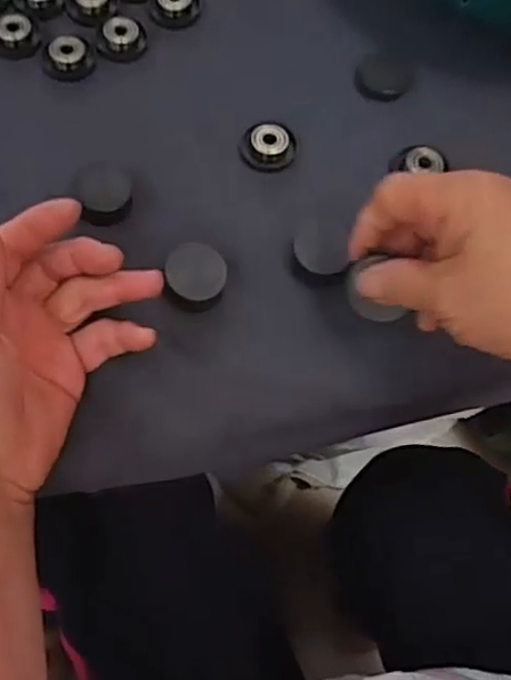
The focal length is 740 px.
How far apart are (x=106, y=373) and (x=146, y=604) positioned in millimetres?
193

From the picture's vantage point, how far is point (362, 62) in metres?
0.479

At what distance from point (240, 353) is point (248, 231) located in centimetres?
7.9

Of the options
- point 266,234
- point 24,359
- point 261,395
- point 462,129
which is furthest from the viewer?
point 462,129

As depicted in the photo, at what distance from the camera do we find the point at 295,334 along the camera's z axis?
1.272 ft

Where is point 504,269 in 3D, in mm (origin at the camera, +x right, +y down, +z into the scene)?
(97, -27, 296)

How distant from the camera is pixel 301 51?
481 millimetres

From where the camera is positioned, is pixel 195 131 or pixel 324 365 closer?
pixel 324 365

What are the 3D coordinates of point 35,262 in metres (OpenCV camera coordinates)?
(-0.106, -0.037, 0.351)

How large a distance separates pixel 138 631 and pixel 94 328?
23.2 cm

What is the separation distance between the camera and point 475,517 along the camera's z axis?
0.507 metres

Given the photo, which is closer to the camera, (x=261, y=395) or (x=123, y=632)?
(x=261, y=395)

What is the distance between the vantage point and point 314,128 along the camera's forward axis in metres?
0.455

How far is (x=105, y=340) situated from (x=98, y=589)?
0.202 m

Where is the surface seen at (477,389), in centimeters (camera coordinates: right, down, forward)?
(13.0, 3.0, 44.4)

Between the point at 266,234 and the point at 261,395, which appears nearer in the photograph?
the point at 261,395

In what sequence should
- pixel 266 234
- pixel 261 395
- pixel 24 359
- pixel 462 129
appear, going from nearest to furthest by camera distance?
pixel 24 359 < pixel 261 395 < pixel 266 234 < pixel 462 129

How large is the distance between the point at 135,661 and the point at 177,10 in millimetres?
424

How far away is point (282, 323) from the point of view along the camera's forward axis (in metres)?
0.391

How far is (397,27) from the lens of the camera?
1.615 ft

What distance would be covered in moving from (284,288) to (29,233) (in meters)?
0.137

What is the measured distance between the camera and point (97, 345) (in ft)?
1.163

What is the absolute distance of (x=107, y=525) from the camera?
1.551ft
